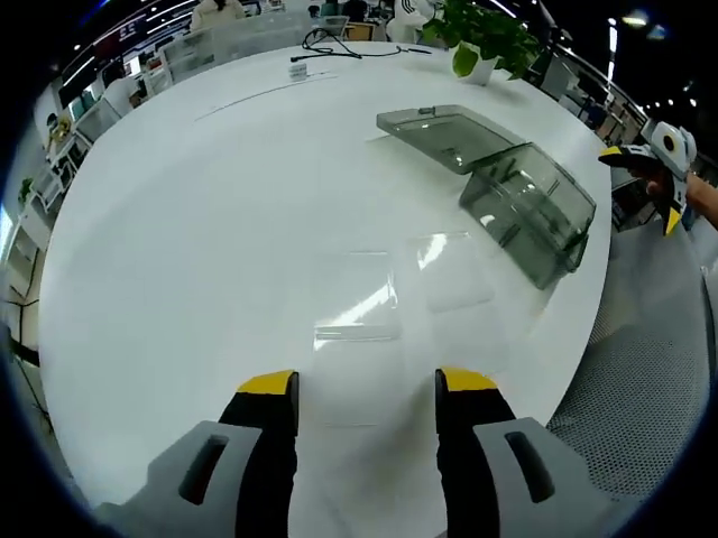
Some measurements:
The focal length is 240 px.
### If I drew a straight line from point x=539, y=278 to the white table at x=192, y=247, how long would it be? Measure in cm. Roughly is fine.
29 centimetres.

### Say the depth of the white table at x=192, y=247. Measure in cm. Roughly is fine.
15 centimetres.

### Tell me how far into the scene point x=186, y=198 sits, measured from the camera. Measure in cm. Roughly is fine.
18 centimetres.

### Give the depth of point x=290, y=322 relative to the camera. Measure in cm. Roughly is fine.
14 centimetres.

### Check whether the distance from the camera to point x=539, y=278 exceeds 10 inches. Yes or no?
No.

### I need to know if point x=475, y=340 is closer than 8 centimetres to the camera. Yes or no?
No.

